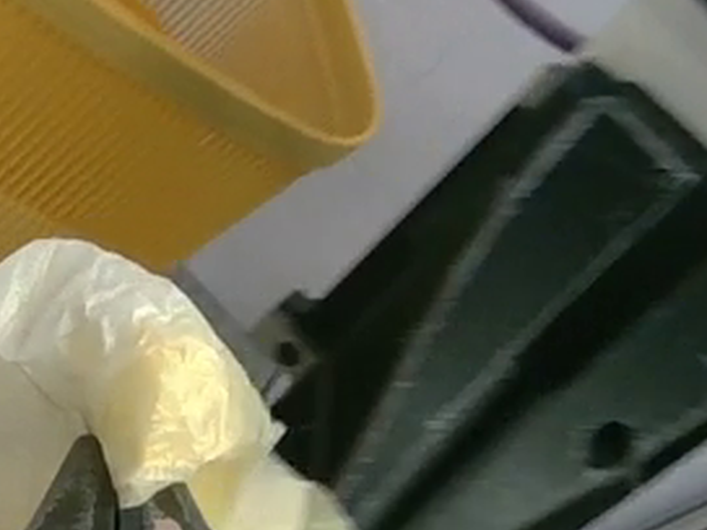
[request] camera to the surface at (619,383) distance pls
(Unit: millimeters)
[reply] Roughly 202 mm from the viewpoint.
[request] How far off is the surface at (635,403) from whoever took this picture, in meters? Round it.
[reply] The surface at (635,403) sits about 0.20 m away.
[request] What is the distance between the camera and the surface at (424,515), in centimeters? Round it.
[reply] About 19 cm.
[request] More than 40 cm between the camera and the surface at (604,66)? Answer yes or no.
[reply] no
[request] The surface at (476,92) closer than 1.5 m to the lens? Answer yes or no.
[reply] yes
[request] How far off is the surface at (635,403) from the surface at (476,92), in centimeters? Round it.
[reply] Approximately 66 cm.
